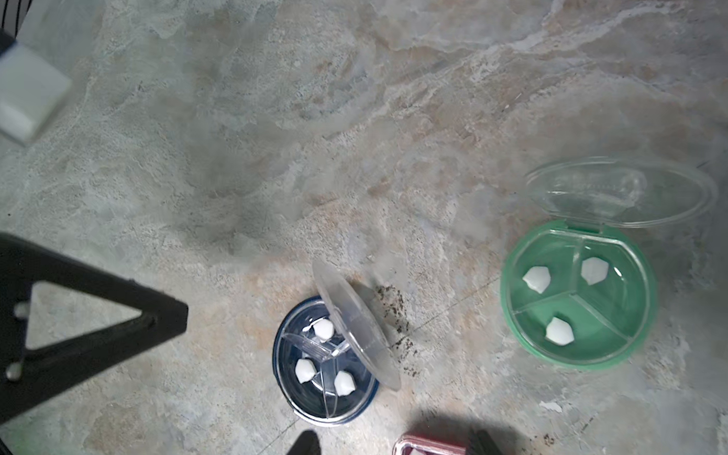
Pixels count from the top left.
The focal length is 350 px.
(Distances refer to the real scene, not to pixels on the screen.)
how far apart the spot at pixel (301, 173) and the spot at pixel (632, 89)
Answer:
0.212 m
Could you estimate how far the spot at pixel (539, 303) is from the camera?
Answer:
0.191 m
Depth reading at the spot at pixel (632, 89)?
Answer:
0.201 m
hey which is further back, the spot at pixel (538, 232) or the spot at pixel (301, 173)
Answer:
The spot at pixel (301, 173)
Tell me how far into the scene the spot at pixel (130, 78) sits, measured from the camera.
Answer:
0.330 m
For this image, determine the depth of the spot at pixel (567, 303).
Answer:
0.188 m
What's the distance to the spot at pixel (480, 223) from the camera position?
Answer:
0.215 m
